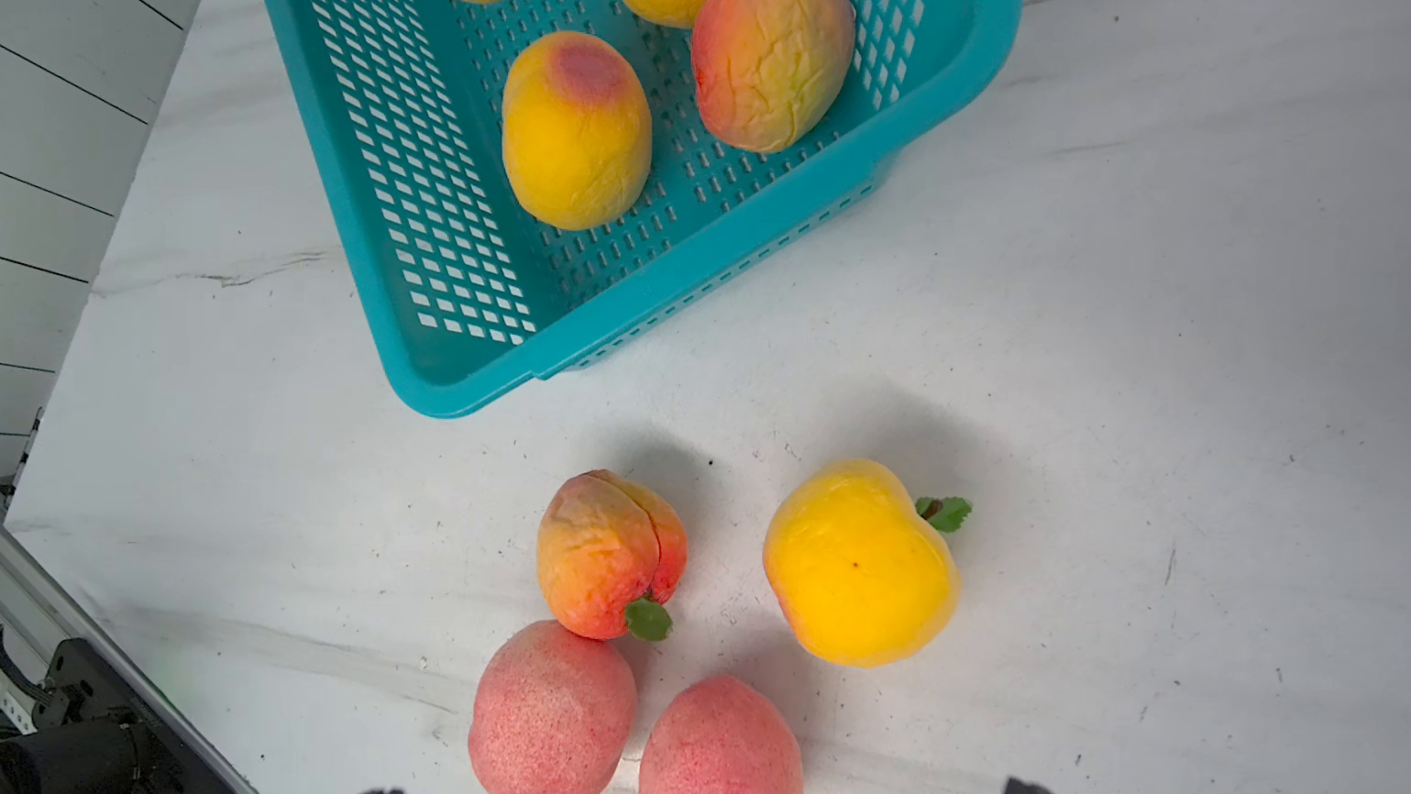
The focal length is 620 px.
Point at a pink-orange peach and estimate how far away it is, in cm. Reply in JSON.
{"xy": [556, 699], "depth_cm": 26.6}
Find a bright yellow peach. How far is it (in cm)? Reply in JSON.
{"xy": [575, 95], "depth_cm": 27.6}
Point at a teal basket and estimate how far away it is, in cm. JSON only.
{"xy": [495, 298], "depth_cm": 32.1}
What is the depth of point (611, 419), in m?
0.340
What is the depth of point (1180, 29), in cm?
26.9
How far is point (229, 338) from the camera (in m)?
0.435
